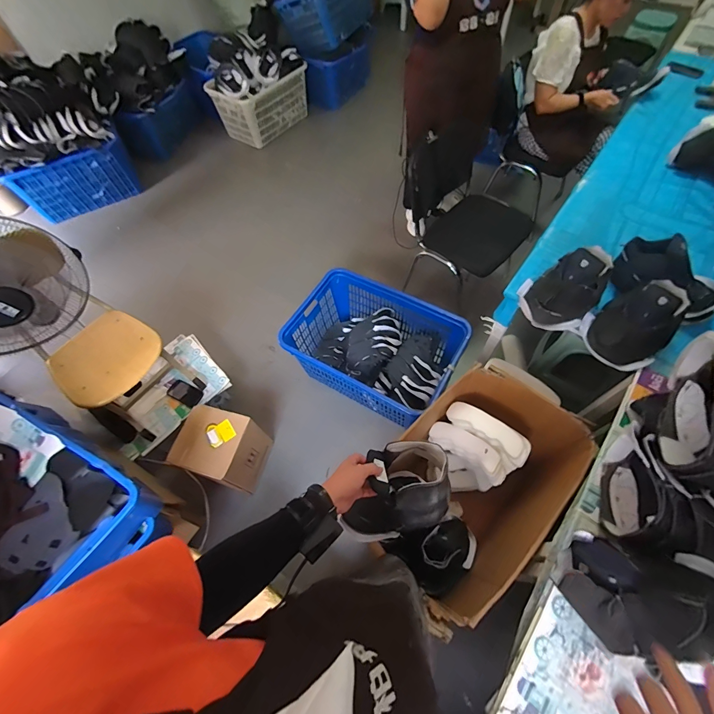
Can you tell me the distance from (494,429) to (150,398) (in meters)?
1.440

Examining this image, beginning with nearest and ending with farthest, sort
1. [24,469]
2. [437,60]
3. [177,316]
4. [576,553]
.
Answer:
[576,553]
[24,469]
[437,60]
[177,316]

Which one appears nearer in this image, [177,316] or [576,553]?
[576,553]

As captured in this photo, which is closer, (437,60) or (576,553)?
(576,553)

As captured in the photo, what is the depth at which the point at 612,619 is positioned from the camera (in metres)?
0.607

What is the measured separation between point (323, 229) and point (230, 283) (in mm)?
716

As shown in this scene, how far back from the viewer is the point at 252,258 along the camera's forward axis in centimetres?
221.9

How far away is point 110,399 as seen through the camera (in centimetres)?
119.0

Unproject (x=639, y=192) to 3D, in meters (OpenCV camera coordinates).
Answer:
(1.067, -0.622, 1.320)

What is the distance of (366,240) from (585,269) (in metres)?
1.499

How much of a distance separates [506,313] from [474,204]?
80.1 cm

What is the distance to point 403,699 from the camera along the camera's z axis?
1.225ft

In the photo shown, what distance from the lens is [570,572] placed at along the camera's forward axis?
2.239ft

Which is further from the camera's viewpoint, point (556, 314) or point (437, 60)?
point (437, 60)

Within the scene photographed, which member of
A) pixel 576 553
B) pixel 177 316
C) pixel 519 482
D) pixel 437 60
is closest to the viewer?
pixel 576 553

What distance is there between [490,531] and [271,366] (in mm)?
1261

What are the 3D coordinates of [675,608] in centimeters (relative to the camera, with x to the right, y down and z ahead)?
(50.7, 39.9, 55.4)

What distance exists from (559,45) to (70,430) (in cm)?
254.9

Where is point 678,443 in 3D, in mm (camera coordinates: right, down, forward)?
(678, 182, 737)

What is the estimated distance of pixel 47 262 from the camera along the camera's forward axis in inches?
42.94

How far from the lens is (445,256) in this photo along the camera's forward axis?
5.612 feet

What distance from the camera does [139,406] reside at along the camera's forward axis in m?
1.537

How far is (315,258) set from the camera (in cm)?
224.8
